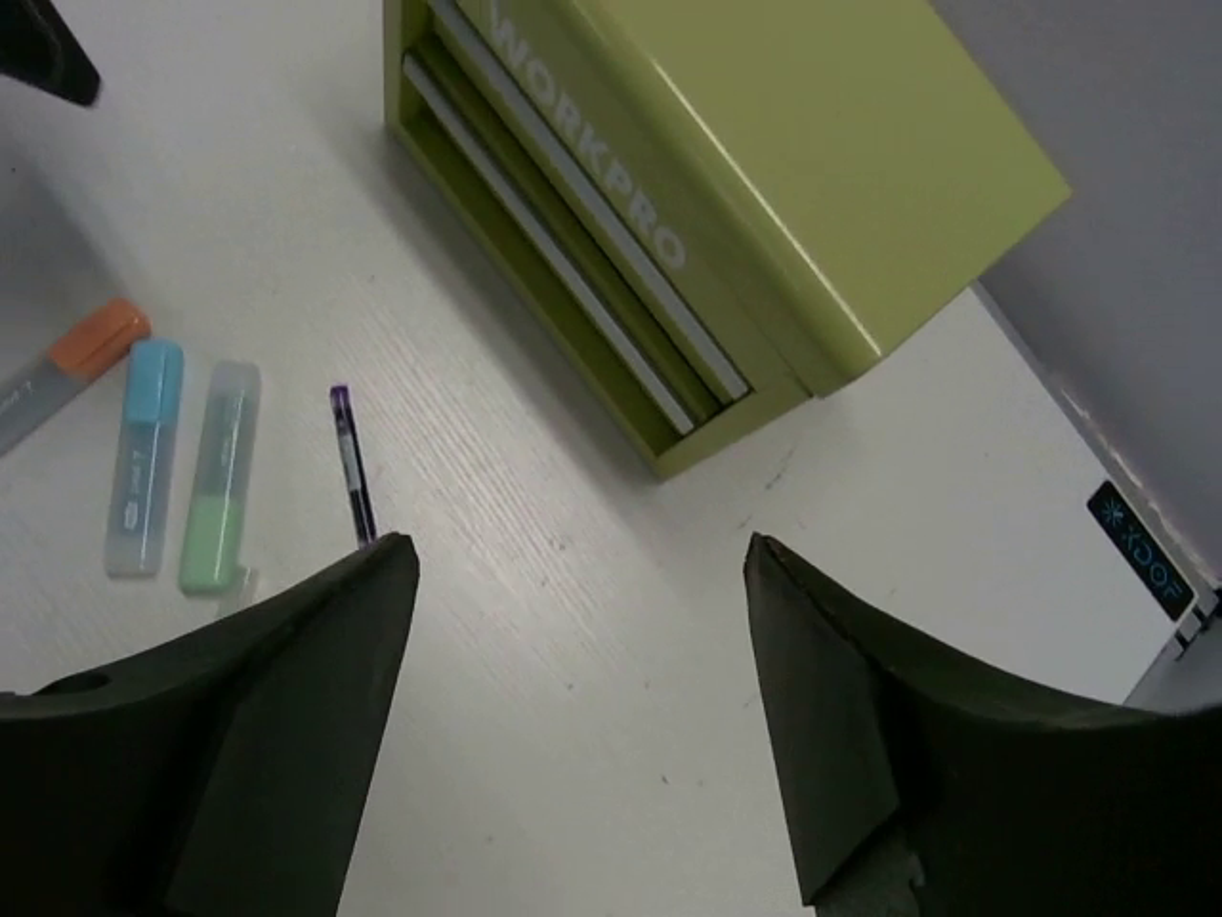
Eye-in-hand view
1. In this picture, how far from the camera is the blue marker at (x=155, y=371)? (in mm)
372 mm
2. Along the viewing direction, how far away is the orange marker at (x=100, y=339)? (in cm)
36.6 cm
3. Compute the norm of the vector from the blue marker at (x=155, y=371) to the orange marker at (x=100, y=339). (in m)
0.029 m
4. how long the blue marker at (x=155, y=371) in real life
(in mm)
118 mm
